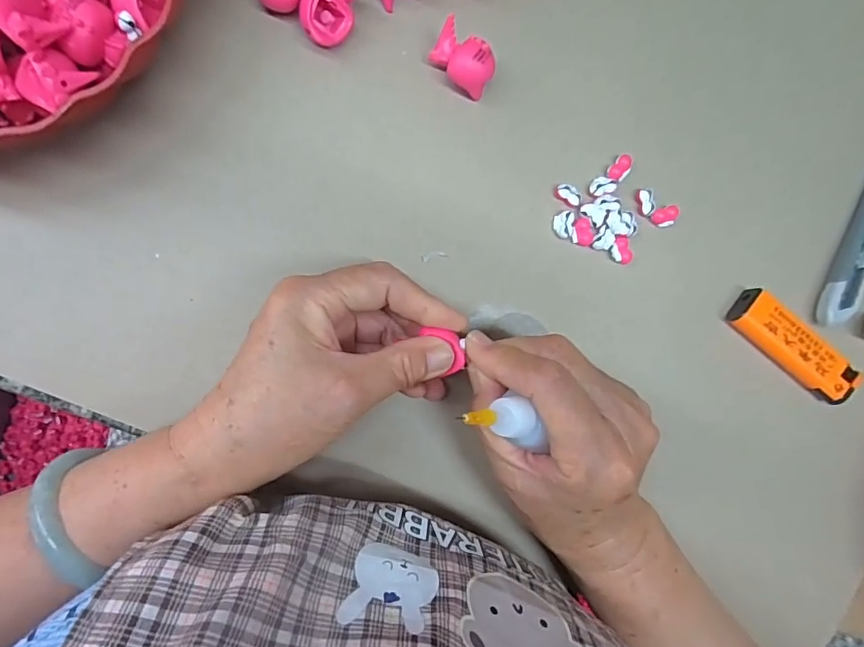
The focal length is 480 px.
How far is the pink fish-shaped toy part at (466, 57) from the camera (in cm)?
24.6
